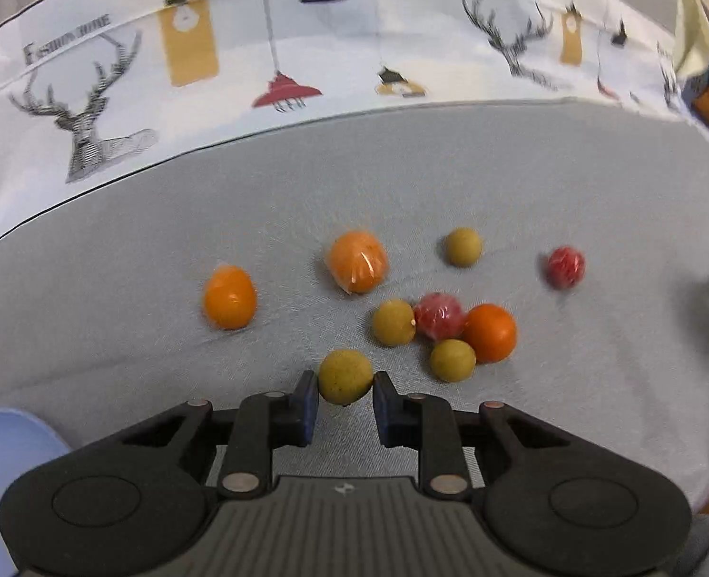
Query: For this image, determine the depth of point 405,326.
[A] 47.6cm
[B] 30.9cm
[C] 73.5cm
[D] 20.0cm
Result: [D] 20.0cm
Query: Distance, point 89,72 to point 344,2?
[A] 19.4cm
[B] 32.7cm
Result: [B] 32.7cm
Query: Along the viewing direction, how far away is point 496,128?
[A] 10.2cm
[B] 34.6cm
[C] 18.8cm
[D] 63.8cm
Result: [B] 34.6cm
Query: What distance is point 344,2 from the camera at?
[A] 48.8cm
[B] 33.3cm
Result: [B] 33.3cm
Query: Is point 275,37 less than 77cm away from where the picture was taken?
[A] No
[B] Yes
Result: [B] Yes
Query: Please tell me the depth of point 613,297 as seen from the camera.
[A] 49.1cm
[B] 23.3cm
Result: [B] 23.3cm
